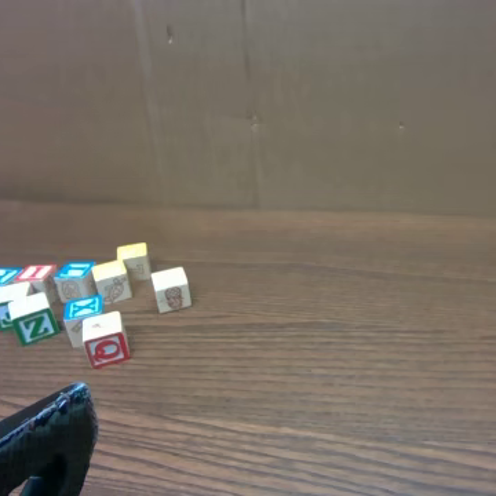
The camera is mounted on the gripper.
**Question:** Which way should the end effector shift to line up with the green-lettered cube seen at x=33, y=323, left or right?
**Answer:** Left.

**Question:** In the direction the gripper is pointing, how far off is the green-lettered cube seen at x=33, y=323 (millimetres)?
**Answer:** Still 250mm.

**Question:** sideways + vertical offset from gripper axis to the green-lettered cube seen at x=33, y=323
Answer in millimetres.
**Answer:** The gripper should go 240mm left and 150mm down.

